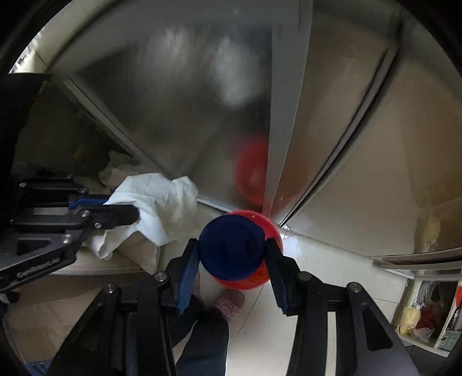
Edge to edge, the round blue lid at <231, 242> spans 0.043 meters.
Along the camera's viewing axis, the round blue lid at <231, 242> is 0.110 meters out.
